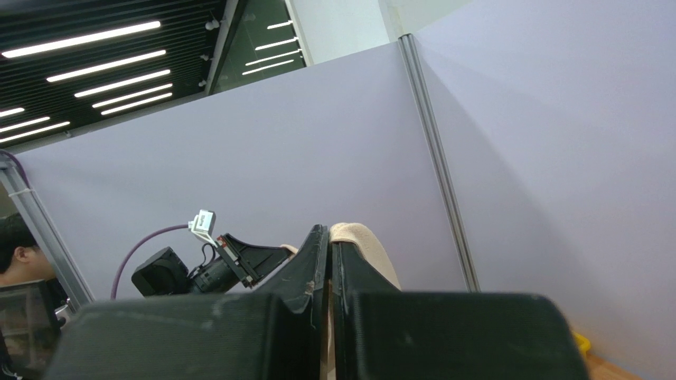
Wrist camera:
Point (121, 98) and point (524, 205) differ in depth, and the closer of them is point (524, 205).
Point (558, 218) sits 32 inches from the camera.
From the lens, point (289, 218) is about 37 inches away.
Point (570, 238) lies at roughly 32 inches from the camera.
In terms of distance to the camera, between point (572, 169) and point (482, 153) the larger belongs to point (482, 153).
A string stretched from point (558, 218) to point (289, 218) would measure 27 inches.
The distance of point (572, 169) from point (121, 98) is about 165 inches.
